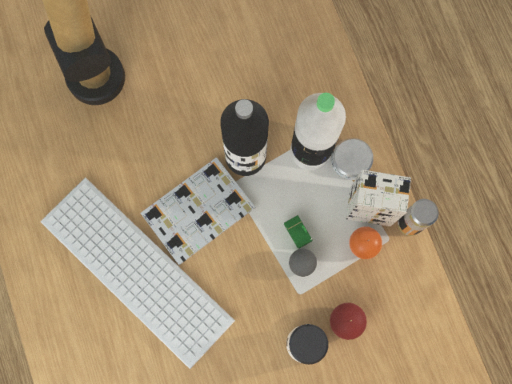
I want to know how far the book at (x=198, y=210) is from the camera.
4.7 feet
I want to know how far the can at (x=307, y=344) is from the camera.
4.2 feet
I want to know how far the bottle at (x=317, y=130) is from the camera.
4.0 feet
